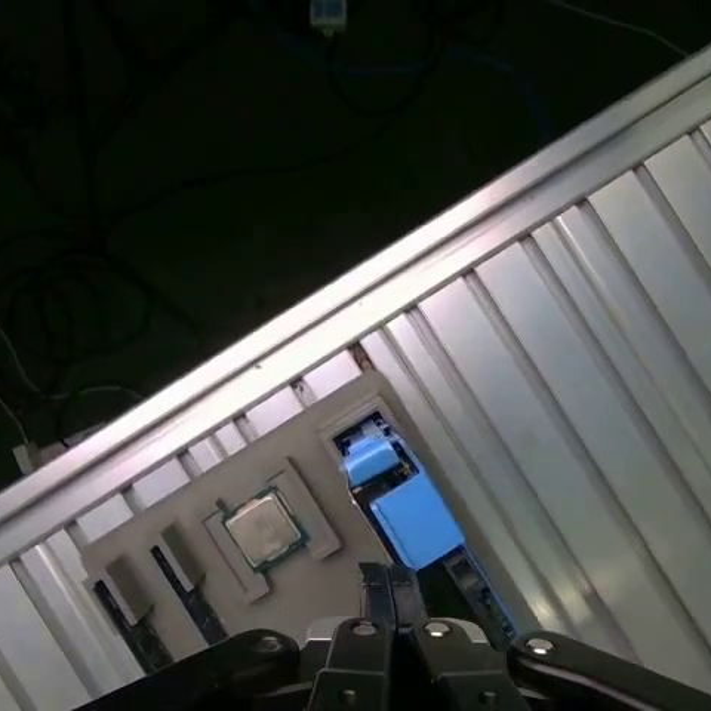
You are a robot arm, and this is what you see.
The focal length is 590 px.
### Ignore everything else; how wide is the processor chip? In cm, please. Tell me briefly.
That'd be about 3 centimeters.

### Depth of the processor chip from the viewer? In cm, please. Tell me briefly.
Its depth is about 33 centimeters.

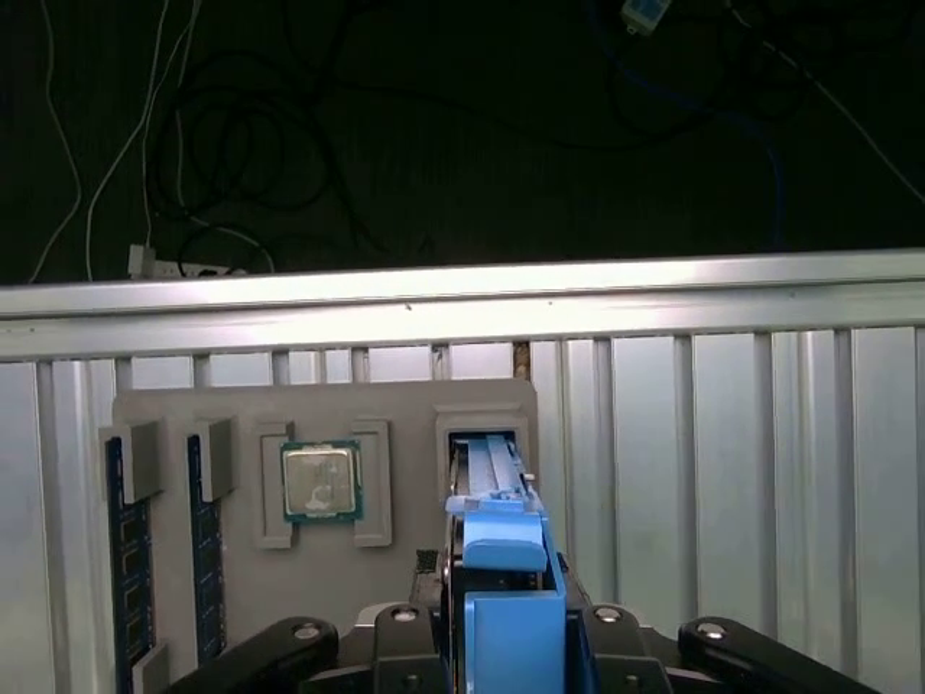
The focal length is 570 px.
### Depth of the processor chip from the viewer? In cm, please. Tell me briefly.
Its depth is about 27 centimeters.

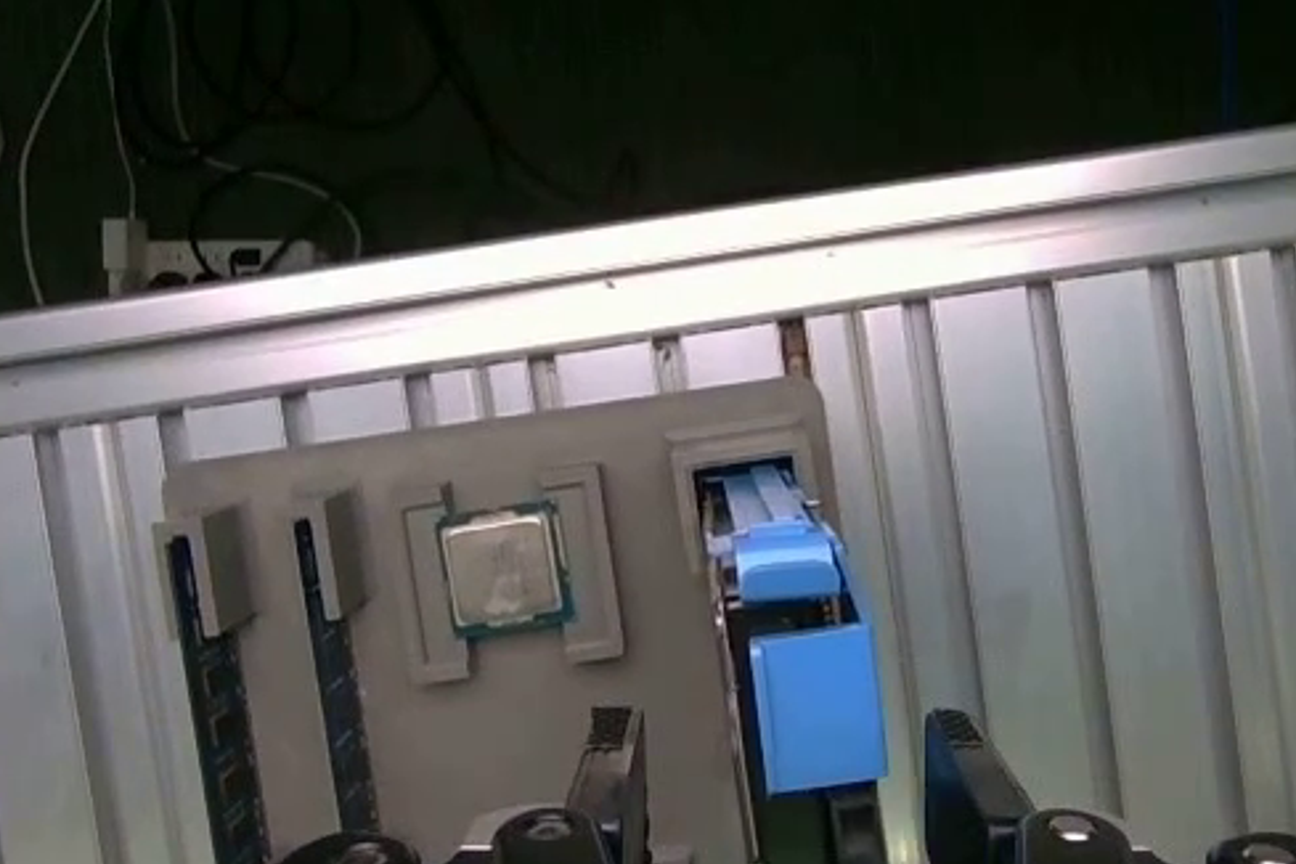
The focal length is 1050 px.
### Depth of the processor chip from the viewer? In cm, please. Tell me briefly.
Its depth is about 32 centimeters.

